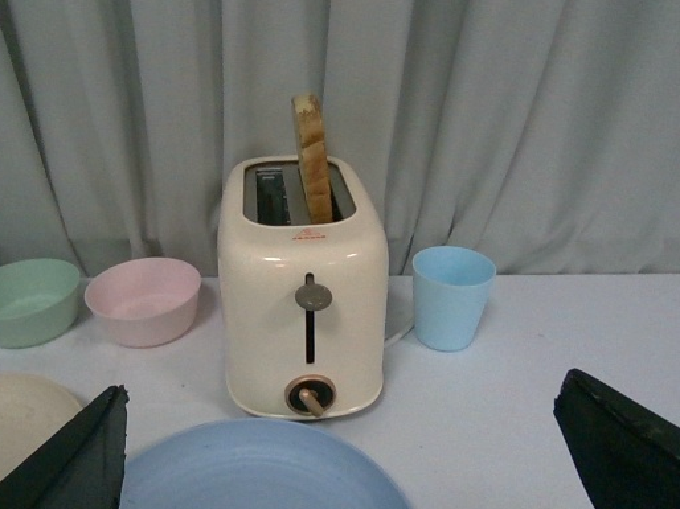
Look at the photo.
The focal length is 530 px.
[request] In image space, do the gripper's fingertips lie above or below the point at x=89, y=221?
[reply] Below.
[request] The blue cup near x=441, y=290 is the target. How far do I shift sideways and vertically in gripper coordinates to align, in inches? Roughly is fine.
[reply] 5 inches to the right, 7 inches down.
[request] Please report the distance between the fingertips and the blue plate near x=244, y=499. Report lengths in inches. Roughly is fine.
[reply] 12 inches.
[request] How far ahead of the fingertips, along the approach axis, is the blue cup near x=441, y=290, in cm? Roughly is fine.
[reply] 33 centimeters.
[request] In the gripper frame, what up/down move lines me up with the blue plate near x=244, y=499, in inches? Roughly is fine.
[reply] 10 inches down.
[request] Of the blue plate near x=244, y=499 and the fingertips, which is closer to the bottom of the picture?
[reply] The blue plate near x=244, y=499.
